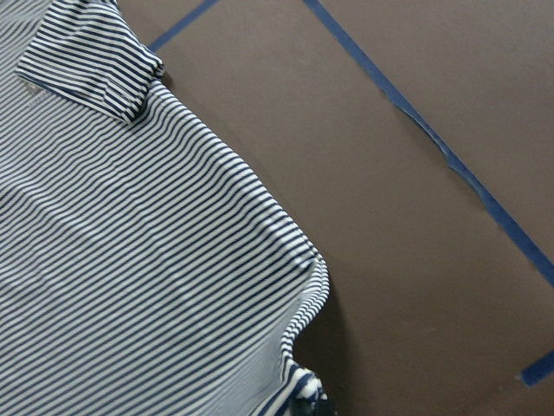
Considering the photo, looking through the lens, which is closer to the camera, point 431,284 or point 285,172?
point 431,284

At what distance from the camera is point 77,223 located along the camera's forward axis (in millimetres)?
358

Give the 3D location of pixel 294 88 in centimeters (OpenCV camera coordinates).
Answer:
(1.4, -10.1, 34.2)

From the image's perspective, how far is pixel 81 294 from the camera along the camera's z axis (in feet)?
1.129

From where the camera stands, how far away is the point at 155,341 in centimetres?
31.9

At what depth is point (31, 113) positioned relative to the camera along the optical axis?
0.403 meters

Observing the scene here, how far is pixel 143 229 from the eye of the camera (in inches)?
13.58

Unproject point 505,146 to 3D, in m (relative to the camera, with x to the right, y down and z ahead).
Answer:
(0.167, -0.044, 0.293)

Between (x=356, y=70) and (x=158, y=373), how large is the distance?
291 millimetres

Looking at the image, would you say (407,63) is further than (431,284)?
Yes

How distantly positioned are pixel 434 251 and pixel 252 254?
137 millimetres

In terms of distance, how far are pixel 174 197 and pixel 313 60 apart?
0.551ft

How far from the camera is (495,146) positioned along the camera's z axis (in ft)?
0.966

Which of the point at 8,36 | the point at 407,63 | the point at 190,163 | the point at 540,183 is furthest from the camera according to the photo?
the point at 8,36

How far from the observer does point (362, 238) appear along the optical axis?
30.3cm

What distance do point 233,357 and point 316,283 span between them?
0.086 metres

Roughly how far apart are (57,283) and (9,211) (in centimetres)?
9.1

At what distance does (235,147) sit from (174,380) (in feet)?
0.634

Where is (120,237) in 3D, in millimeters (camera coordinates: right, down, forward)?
(-137, 26, 348)

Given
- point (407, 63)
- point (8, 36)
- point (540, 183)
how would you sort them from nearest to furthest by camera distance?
point (540, 183) < point (407, 63) < point (8, 36)

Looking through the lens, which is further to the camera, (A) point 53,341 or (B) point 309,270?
(A) point 53,341

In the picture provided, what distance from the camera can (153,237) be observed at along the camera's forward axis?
13.41 inches

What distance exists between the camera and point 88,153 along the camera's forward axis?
0.376 metres
